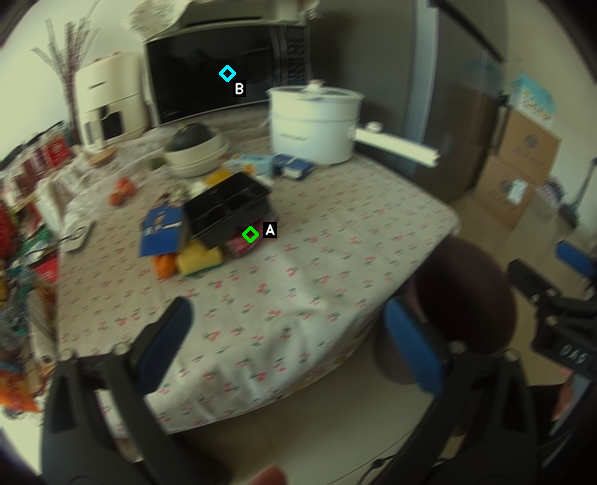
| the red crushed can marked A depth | 0.307 m. |
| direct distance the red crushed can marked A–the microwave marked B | 0.470 m. |
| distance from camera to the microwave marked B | 0.479 m. |
